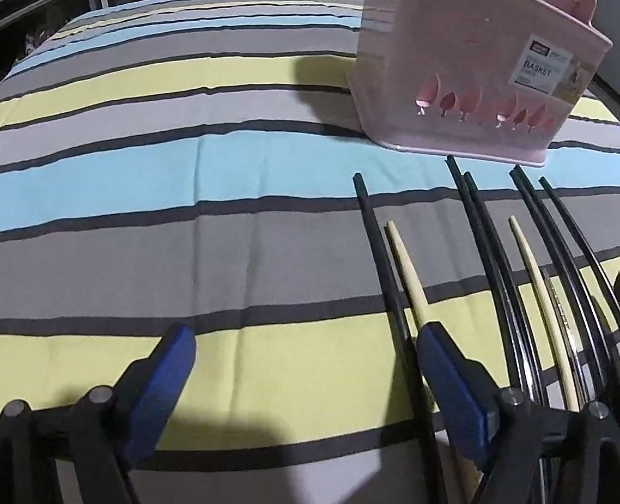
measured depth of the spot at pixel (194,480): 88 millimeters
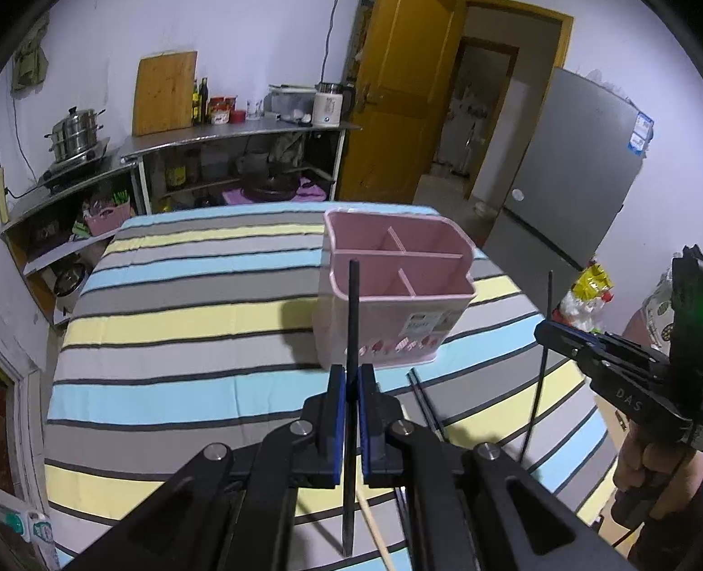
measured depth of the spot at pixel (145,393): 212 millimeters
